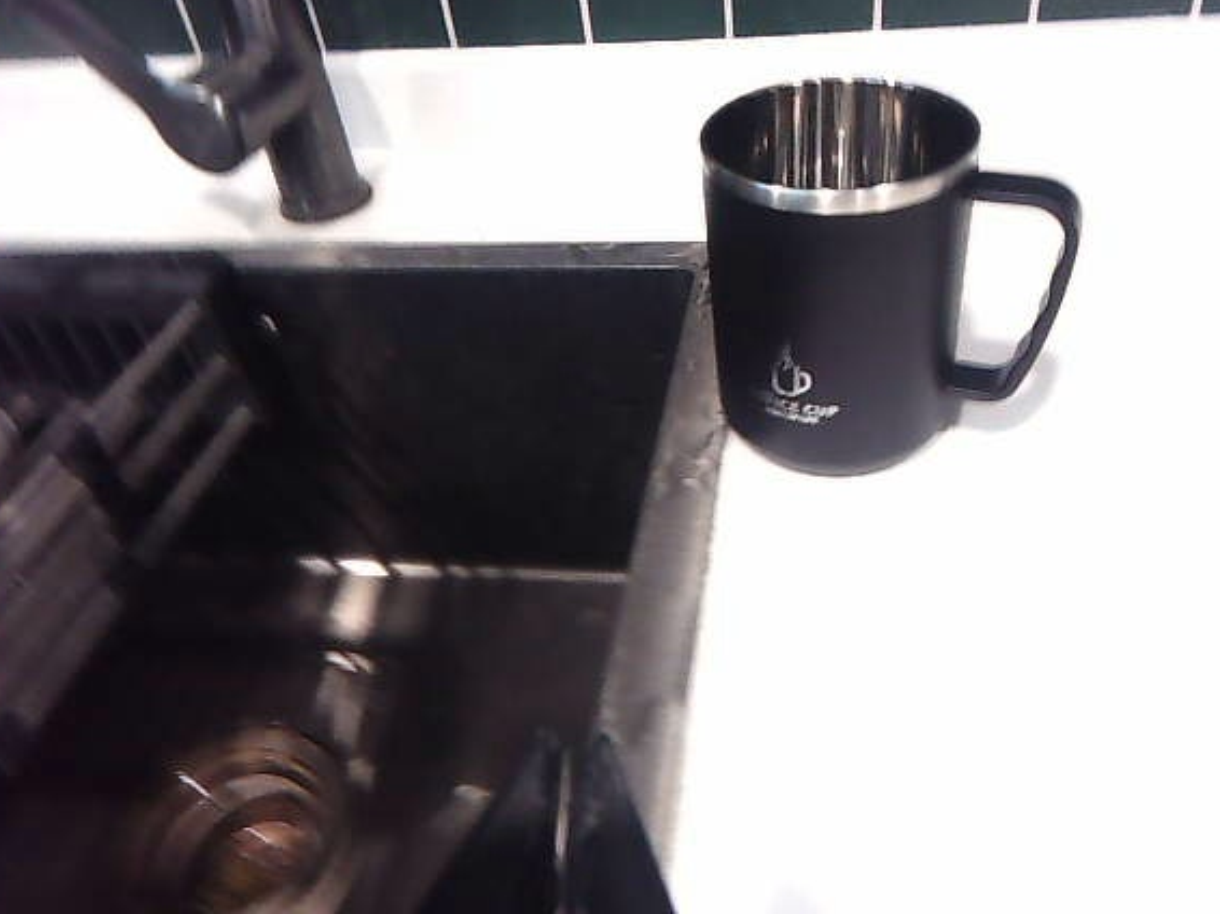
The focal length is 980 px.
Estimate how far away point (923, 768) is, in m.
0.253
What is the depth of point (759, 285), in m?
0.300
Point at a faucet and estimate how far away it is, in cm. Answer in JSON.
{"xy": [257, 95], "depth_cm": 45.7}
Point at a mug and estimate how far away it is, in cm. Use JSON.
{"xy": [837, 169], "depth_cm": 34.3}
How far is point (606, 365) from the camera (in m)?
0.480
